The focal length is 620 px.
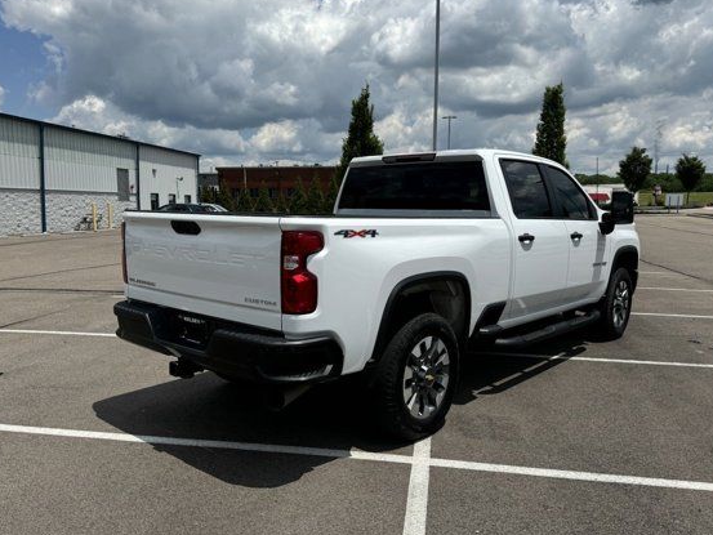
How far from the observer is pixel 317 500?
339 cm

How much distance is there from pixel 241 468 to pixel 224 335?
0.89 m

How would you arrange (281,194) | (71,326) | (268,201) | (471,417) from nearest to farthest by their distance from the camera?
(471,417) → (71,326) → (268,201) → (281,194)

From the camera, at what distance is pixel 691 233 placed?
1209 inches

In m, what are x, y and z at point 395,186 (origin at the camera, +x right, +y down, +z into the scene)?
(0.35, -0.74, 5.69)

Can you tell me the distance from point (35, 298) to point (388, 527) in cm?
908

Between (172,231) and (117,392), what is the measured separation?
74.9 inches

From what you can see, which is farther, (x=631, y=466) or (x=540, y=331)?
(x=540, y=331)

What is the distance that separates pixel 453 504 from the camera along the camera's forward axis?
3354 mm

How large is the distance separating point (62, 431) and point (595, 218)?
17.8ft

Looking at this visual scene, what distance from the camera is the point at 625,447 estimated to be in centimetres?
416

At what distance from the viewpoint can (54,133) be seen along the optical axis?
34986 millimetres

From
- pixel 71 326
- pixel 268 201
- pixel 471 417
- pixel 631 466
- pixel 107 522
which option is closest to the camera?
pixel 107 522

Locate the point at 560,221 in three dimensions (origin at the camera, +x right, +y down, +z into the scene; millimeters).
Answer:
(1892, -430, 5793)

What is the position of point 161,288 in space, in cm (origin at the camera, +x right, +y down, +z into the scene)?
(-136, 14, 428)

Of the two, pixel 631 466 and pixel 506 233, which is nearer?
pixel 631 466

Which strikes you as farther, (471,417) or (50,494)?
(471,417)

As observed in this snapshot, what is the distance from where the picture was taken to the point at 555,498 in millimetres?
3440

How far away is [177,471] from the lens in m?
3.74

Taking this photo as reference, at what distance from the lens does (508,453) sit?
13.3 ft

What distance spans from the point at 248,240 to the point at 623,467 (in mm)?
2703

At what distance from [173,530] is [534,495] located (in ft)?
6.45

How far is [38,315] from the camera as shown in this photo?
8.67 m
